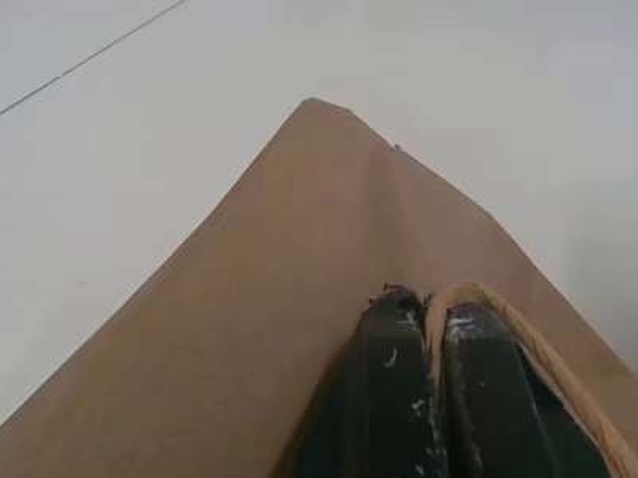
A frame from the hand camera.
more distant: the spot at pixel (58, 290) or the spot at pixel (24, 141): spot at pixel (24, 141)
depth at the spot at pixel (208, 328) (millimeters): 95
farther item, the spot at pixel (27, 358) vs the spot at pixel (21, 147): spot at pixel (21, 147)
the spot at pixel (354, 208) camera range (millimeters): 119
camera range to the spot at pixel (573, 445) (millimeters): 63
